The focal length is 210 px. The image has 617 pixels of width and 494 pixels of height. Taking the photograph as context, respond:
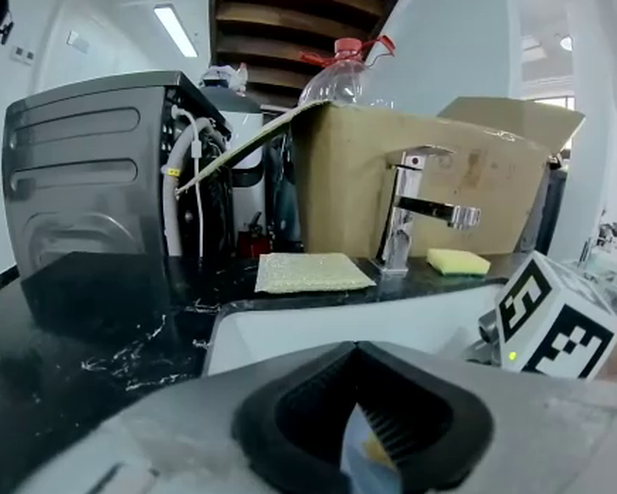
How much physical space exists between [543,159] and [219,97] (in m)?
1.308

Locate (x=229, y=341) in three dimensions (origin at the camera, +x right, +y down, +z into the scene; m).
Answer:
(-0.077, 0.090, 0.198)

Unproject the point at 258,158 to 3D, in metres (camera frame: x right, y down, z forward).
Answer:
(-0.291, -0.494, 1.158)

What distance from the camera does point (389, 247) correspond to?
0.280 meters

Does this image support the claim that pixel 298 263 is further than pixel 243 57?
No

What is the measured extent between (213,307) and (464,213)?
24.8 centimetres

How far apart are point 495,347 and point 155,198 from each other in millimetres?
539

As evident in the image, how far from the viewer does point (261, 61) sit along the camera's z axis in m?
1.470

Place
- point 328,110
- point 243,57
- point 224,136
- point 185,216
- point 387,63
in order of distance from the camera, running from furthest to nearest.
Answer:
point 243,57
point 387,63
point 224,136
point 185,216
point 328,110

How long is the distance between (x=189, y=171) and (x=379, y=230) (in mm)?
408

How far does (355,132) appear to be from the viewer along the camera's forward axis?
264 millimetres

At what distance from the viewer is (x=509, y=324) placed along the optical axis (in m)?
0.105

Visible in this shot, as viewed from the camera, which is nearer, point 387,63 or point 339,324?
point 339,324

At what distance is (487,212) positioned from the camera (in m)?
0.340

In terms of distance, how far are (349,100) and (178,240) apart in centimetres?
44.7

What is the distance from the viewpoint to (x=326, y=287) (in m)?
0.228

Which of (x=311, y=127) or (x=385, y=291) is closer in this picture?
(x=385, y=291)

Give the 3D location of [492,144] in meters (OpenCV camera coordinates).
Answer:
(0.321, -0.183, 0.267)

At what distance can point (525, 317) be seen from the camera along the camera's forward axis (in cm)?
9.1

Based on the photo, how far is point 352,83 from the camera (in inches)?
14.41

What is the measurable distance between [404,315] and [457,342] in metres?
0.138

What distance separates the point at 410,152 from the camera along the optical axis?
23.1cm

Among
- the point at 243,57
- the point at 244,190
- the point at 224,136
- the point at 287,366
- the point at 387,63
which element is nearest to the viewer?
the point at 287,366
